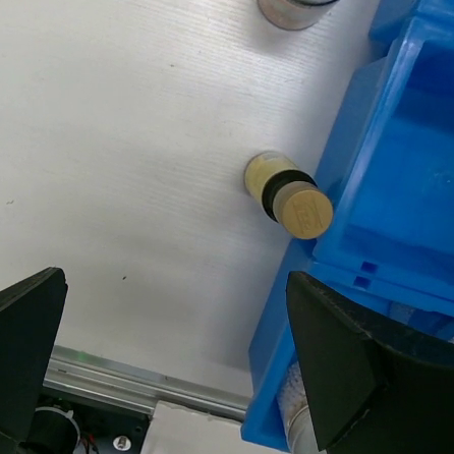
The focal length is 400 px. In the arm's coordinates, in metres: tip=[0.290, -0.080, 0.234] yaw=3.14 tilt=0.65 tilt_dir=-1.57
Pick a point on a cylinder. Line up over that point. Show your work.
Cylinder: at (291, 6)
Where the gripper would land: (185, 194)
Offset right in the image ≈ 0.074 m
Offset up in the image ≈ 0.136 m
Image right, in the arm's axes = (cos(yaw), sin(yaw)) = (cos(3.14), sin(3.14)) = (-1.000, 0.002)
Image up, in the arm's axes = (-sin(yaw), cos(yaw)) = (-0.002, -1.000)
Move = offset right × image right + offset up × image up = 0.074 × (-1.000, 0.002) + 0.136 × (-0.002, -1.000) = (-0.074, -0.136) m
Goal = tip + move = (0.290, -0.080) + (-0.074, -0.136) = (0.216, -0.216) m
Distance to move = √((-0.074)² + (-0.136)²) = 0.155 m
Already lined up (within 0.02 m)? 0.155 ≥ 0.02, so no
